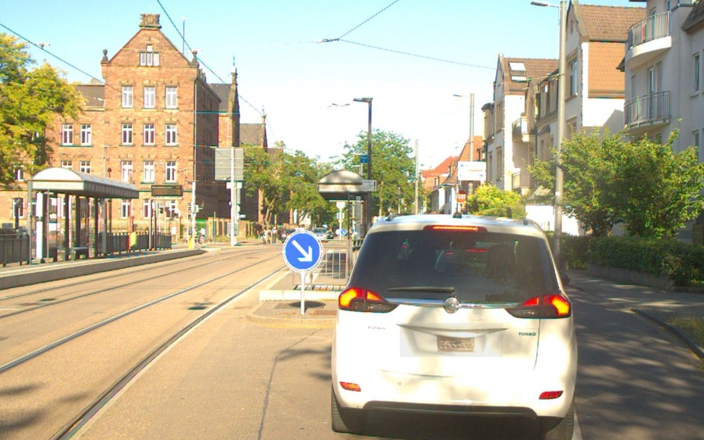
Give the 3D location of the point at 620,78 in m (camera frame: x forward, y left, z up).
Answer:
(49.17, -14.59, 7.35)

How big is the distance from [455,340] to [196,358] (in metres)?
5.49

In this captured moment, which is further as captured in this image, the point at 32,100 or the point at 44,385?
the point at 32,100

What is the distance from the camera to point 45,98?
192ft

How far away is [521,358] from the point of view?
243 inches

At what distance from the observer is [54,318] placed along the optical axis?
1597 centimetres

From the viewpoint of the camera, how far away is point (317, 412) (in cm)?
778

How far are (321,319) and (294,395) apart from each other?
622cm

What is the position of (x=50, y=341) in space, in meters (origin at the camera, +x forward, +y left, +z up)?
(12.67, 4.06, -1.56)

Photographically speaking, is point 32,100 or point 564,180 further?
point 32,100

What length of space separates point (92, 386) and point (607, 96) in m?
44.0

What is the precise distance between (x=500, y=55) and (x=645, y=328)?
56.0 metres

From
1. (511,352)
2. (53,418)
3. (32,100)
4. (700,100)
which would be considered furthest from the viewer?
(32,100)

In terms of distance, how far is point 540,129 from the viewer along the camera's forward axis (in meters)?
62.4

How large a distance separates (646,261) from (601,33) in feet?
91.2

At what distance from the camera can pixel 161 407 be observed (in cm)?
805

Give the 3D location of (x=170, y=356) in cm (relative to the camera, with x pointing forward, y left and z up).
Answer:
(1120, 218, -156)

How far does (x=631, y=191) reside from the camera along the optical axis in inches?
1164

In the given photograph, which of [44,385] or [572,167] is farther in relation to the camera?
[572,167]

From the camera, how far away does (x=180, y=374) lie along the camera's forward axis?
974cm

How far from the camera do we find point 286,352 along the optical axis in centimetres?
1138

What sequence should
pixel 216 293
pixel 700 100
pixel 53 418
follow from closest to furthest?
pixel 53 418, pixel 216 293, pixel 700 100

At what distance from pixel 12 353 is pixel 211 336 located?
2746 mm
